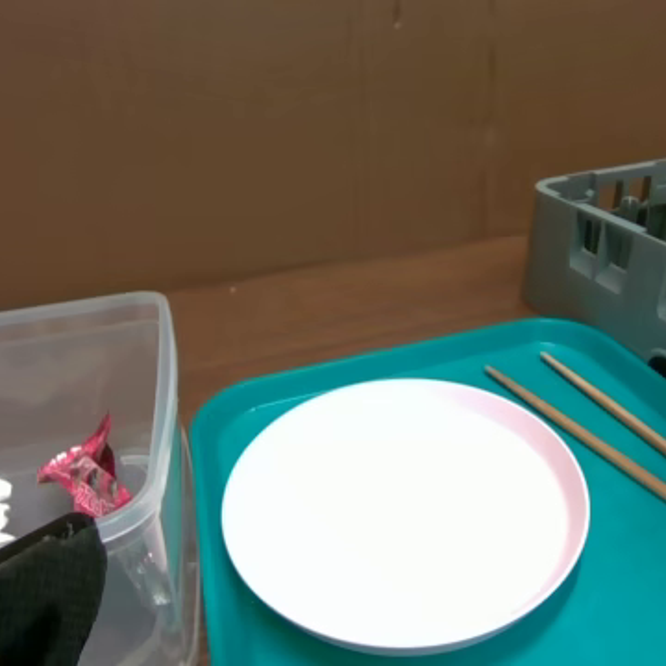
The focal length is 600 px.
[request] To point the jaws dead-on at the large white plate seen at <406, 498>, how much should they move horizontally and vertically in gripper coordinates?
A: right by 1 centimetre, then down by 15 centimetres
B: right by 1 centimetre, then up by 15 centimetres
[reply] A
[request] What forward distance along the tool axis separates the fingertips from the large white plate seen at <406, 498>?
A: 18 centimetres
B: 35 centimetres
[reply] A
